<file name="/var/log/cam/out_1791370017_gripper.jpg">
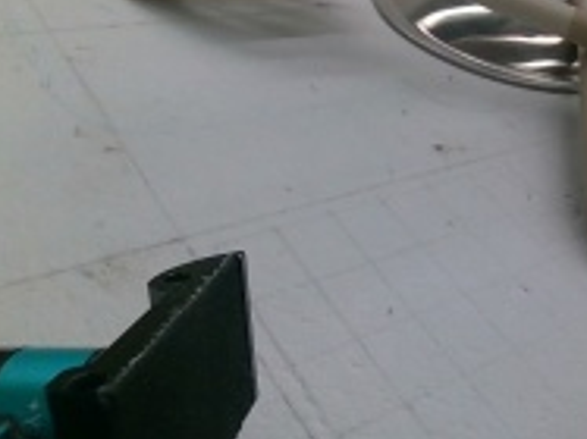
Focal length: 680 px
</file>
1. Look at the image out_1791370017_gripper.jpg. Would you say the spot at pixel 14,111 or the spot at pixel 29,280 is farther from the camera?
The spot at pixel 14,111.
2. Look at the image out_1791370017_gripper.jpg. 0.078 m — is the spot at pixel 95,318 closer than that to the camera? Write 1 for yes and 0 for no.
0
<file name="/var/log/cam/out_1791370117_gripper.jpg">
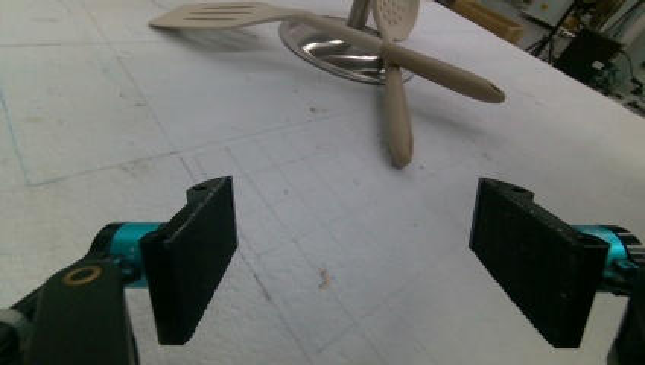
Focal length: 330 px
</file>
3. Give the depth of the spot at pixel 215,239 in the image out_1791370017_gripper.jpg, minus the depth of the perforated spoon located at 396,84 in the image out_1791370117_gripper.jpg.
-0.055 m.
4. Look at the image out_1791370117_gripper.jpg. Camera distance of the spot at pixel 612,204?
0.269 m.
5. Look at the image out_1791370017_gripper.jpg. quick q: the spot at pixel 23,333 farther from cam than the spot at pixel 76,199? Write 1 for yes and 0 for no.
0
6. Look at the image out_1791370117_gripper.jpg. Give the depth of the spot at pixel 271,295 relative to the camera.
0.137 m.
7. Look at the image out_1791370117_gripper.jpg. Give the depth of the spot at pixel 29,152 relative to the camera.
0.154 m.
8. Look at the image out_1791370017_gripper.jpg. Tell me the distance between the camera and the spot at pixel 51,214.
0.210 m.
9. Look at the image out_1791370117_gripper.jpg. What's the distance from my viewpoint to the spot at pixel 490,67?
0.444 m.
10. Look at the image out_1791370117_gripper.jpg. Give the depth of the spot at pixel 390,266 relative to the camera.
0.164 m.
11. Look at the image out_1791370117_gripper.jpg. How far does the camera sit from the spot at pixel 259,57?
0.283 m.
